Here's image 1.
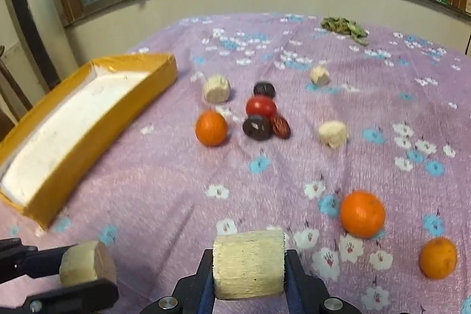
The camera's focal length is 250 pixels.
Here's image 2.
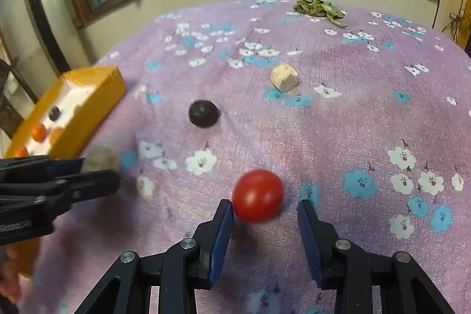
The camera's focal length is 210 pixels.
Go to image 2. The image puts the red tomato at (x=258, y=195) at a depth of 110 mm.
